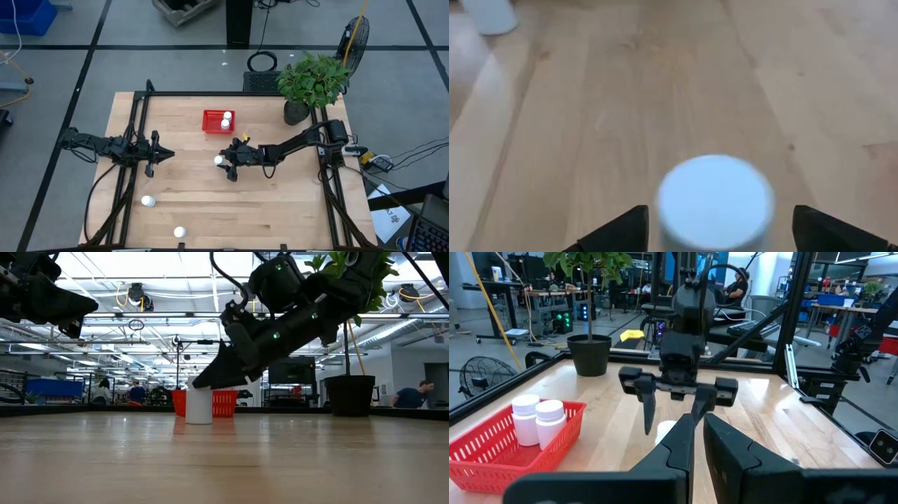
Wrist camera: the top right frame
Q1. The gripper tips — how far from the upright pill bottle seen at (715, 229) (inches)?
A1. 0.8

